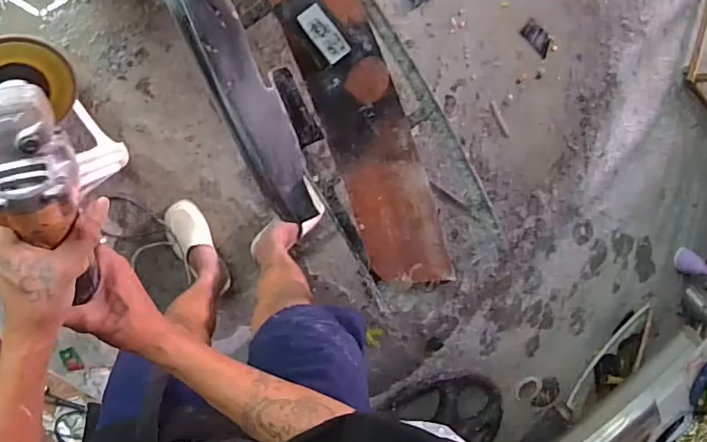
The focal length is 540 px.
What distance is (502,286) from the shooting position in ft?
5.296

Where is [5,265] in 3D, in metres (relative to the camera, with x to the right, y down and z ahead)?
(-0.257, 0.043, 0.344)

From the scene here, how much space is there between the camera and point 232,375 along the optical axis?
0.472m

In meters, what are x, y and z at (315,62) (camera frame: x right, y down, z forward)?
(-0.052, -0.233, 0.775)

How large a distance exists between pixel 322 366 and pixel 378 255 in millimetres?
241

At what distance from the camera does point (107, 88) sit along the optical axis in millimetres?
1244

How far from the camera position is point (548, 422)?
174.6 cm

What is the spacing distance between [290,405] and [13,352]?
0.245m

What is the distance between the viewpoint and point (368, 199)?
85.3 cm

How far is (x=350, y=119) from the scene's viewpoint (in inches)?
31.90

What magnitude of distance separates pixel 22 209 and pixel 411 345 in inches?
57.38

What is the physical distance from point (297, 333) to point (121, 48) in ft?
3.005

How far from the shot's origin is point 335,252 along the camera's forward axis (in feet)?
4.990

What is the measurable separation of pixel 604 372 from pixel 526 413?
12.04 inches

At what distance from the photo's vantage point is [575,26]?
59.31 inches

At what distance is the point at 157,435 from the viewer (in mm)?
553

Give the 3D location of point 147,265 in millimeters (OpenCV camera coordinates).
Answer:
(-560, 132, 1408)
